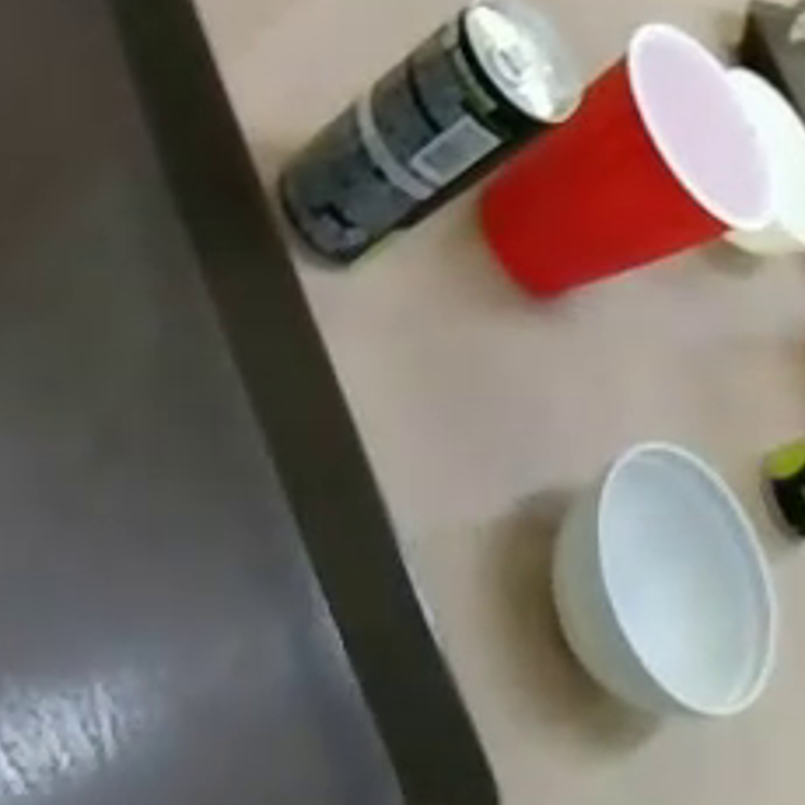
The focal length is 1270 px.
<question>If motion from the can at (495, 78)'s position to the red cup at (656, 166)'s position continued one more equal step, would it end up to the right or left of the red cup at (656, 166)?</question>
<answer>Right</answer>
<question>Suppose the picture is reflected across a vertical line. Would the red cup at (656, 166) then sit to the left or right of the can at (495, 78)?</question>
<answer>Left</answer>
